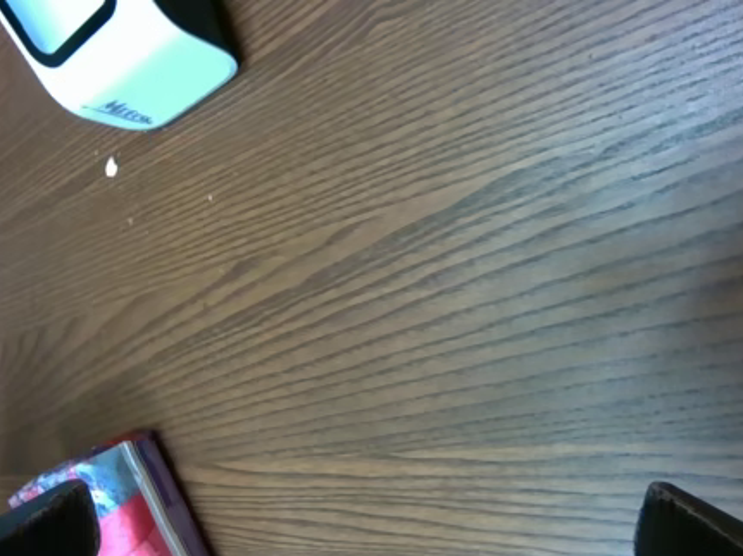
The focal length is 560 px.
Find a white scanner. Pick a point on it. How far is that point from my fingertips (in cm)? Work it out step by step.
Where the fingertips would meet: pixel (362, 512), depth ≈ 9.5 cm
White scanner: pixel (130, 59), depth ≈ 26.0 cm
Forward = object depth - fingertip depth = 26.0 - 9.5 = 16.5 cm
Right of the fingertips ≈ -10.9 cm
Down from the fingertips ≈ -15.1 cm
Distance = sqrt(forward^2 + right^2 + down^2) = sqrt(16.5^2 + (-10.9)^2 + (-15.1)^2) = 24.9 cm
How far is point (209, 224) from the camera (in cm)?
33.0
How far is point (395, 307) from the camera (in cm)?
27.5
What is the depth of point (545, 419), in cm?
24.7
